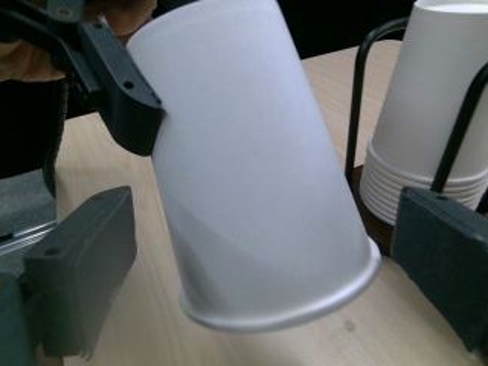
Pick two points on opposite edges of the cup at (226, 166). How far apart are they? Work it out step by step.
Physical size ~ 5.9 cm
Endpoints: (157, 181), (333, 145)
Size in pixels = sqrt((333 - 157)**2 + (181 - 145)**2) = 180 px
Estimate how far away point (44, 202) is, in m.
1.416
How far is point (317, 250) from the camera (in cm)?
9.7
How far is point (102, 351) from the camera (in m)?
0.185
